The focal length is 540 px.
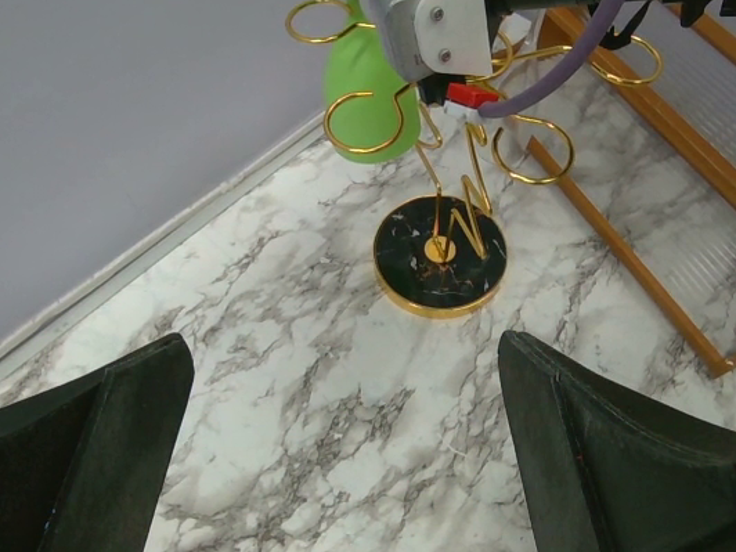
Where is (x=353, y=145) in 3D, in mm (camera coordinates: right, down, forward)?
(-12, -108, 451)

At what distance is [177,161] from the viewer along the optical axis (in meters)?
0.64

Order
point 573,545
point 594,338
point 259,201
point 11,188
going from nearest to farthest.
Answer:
point 573,545 → point 11,188 → point 594,338 → point 259,201

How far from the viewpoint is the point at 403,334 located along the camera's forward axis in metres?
0.60

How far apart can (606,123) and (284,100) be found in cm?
43.2

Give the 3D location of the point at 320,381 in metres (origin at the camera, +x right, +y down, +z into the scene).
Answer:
(-0.050, 0.111, 0.575)

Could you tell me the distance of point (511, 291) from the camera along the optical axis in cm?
61.7

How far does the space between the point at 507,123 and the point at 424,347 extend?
1.113 feet

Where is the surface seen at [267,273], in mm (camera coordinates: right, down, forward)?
(-118, -3, 640)

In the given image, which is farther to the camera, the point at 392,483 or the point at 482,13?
the point at 392,483

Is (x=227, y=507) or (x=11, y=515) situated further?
(x=227, y=507)

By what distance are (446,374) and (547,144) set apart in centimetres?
34.6

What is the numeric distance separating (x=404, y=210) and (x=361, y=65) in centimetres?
25.7

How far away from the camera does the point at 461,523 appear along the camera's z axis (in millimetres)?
505

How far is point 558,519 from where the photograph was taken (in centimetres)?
10.5

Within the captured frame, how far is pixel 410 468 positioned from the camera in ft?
1.74

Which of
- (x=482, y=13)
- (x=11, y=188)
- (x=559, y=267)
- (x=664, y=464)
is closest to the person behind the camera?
(x=664, y=464)

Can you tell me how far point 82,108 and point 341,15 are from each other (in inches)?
13.11

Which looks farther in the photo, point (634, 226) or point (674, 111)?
point (674, 111)

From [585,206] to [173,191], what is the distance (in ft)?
1.63

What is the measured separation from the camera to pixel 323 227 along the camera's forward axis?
66.7 centimetres

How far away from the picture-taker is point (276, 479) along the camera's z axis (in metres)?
0.53

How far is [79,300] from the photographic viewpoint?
2.094 ft
